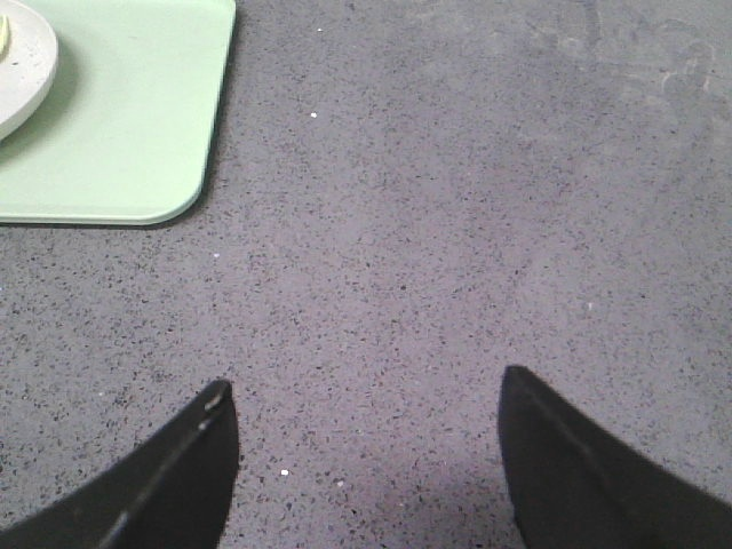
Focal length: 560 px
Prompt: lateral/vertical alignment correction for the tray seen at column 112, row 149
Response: Correction is 17.9 centimeters left and 0.5 centimeters up.

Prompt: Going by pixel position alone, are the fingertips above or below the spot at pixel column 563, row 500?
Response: In the image, the fingertips are above the spot at pixel column 563, row 500.

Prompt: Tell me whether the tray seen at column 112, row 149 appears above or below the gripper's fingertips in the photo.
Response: In the photo, the tray seen at column 112, row 149 is above the gripper's fingertips.

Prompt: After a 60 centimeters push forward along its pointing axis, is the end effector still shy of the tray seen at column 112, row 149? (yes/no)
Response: no

